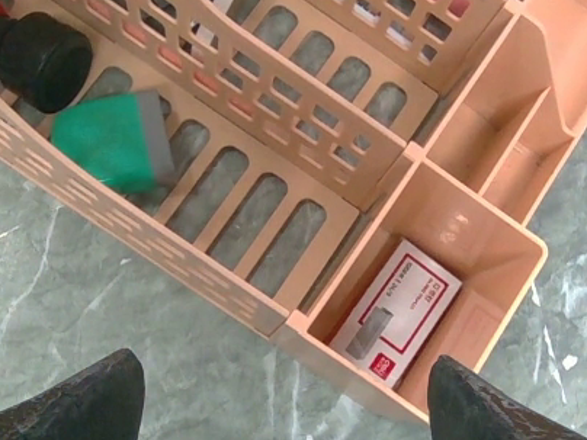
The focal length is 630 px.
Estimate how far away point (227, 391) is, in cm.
30.5
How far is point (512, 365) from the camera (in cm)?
32.8
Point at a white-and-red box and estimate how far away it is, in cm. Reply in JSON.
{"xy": [403, 304], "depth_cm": 30.6}
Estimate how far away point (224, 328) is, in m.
0.31
